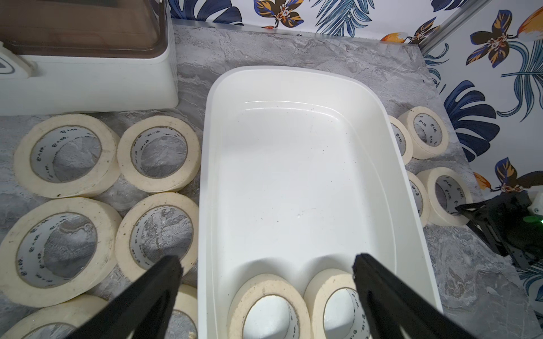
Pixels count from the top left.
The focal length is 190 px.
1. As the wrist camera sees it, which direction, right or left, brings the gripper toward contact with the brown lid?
left
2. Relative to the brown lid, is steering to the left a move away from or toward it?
toward
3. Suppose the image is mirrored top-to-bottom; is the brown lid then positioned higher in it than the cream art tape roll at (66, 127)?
no
